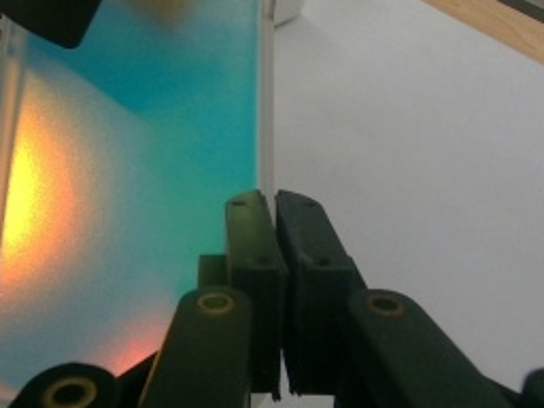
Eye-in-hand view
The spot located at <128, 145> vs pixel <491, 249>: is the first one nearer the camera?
Yep
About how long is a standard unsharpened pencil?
A standard unsharpened pencil is about 19 cm long.
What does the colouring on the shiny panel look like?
Blurry rainbow gradient
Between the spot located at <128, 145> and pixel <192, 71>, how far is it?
About 1.4 inches
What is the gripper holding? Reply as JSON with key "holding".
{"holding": null}
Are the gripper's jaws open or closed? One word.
Closed
